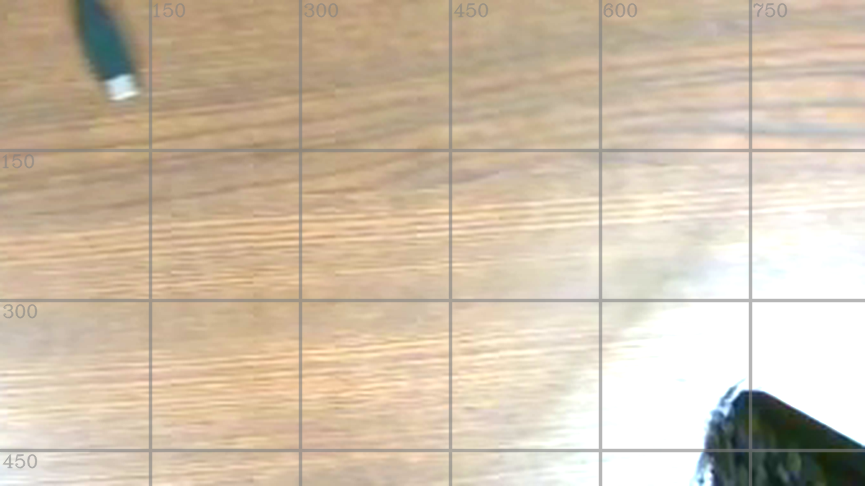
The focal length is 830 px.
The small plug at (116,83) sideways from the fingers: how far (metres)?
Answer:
0.076 m to the left.
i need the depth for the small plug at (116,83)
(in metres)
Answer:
Roughly 0.287 m.
